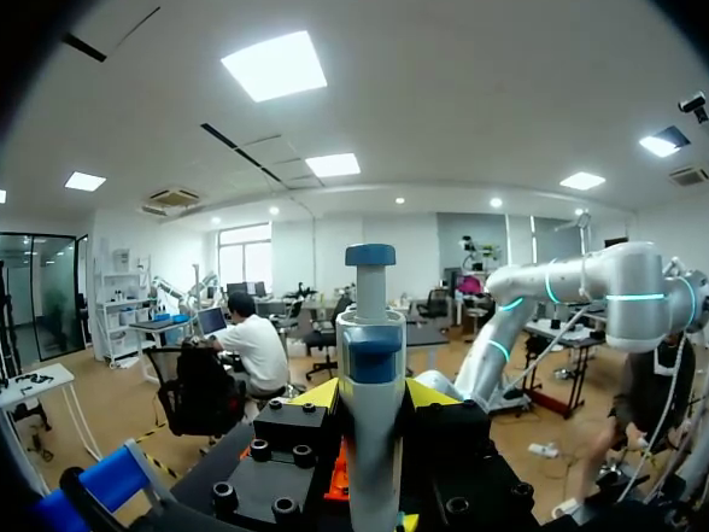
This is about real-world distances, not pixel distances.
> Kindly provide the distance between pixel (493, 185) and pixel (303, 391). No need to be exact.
4.0 meters
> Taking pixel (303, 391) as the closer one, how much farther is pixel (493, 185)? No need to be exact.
1.0 meters
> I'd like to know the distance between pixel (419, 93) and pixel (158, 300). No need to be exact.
3.3 meters
